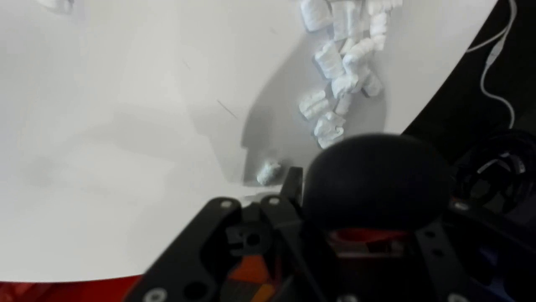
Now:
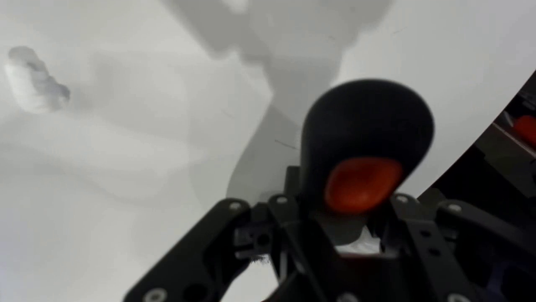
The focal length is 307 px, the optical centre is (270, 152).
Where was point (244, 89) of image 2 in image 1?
[205, 52]
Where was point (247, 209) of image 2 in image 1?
on the gripper
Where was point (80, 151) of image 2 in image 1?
[66, 56]
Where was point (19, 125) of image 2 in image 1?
[29, 18]
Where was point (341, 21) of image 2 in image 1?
[283, 26]
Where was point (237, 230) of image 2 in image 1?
on the gripper
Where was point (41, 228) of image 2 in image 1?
[5, 114]
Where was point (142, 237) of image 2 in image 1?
[86, 155]
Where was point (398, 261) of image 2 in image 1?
on the gripper
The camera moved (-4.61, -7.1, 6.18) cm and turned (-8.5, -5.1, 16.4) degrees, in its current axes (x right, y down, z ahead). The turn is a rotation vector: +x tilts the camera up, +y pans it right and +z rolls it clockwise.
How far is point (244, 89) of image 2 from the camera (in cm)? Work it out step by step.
Match in image 1: (205, 52)
Lens distortion: small
With the camera's turn undone = (205, 52) rotated by (8.5, 5.1, -16.4) degrees = (197, 22)
Disparity in y = 22 - 89 = -67 px
Pixels from centre = 22 - 152 = -130 px
Depth = (focal length · move down - pixels from centre · move ahead) / disparity = (307 · (-7.1) - (-130) · 6.18) / (-67) = (-2179.7 - (-803.4)) / (-67) = -1376.3 / (-67) = 20.5 cm
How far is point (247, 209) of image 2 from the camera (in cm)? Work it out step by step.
Match in image 1: it moves with the camera, so can't triangulate
Depth ≈ 11.9 cm
